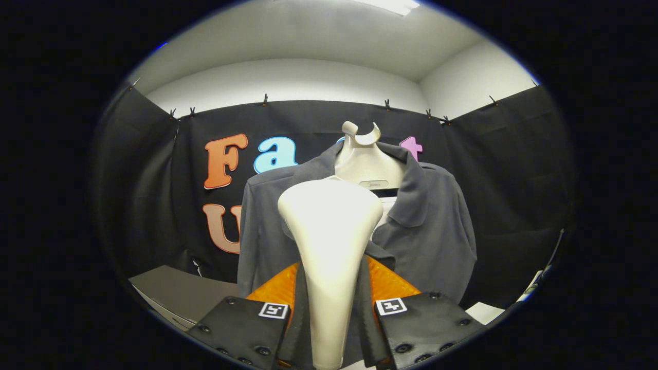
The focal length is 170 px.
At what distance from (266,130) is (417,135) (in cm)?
101.3

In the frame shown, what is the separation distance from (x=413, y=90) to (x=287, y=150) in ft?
6.764

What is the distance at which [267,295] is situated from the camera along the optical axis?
7.7cm

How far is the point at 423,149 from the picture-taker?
1025 mm

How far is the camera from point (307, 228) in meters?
0.134

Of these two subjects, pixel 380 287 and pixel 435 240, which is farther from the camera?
pixel 435 240

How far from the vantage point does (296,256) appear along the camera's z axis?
0.222 meters

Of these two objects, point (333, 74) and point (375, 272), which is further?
point (333, 74)

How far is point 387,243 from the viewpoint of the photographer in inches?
9.33

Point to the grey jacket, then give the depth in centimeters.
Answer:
[431, 231], 25.4 centimeters

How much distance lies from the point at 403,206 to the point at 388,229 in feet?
0.157

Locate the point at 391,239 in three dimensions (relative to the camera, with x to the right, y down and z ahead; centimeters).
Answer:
(8.9, 8.4, 23.9)

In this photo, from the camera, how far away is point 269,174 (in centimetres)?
26.7

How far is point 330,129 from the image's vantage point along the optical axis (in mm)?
941

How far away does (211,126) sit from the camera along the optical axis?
0.835 meters

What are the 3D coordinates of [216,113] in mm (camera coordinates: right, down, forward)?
(-831, -634, 851)

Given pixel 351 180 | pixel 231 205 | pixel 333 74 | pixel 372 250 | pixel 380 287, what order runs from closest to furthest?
pixel 380 287
pixel 372 250
pixel 351 180
pixel 231 205
pixel 333 74

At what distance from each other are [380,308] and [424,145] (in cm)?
124.1
